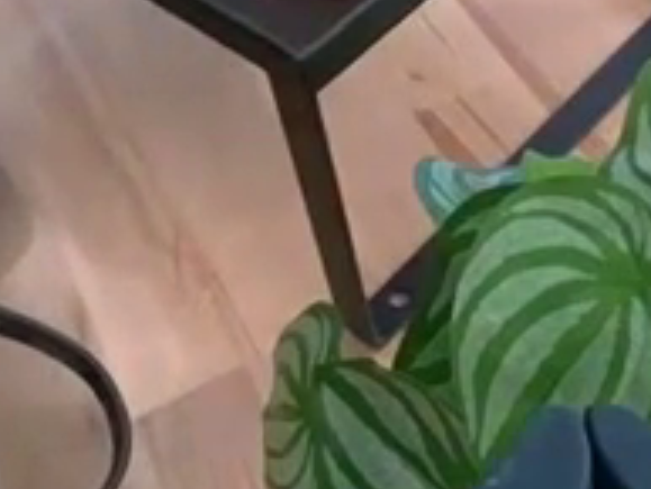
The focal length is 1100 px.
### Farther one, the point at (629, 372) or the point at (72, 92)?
The point at (72, 92)

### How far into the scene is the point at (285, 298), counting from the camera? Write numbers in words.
Thirty-eight centimetres

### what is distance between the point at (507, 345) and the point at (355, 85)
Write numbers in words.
Twenty-four centimetres

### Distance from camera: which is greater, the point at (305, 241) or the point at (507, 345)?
The point at (305, 241)

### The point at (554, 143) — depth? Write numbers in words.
Forty centimetres

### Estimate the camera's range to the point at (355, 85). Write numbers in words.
Forty-three centimetres

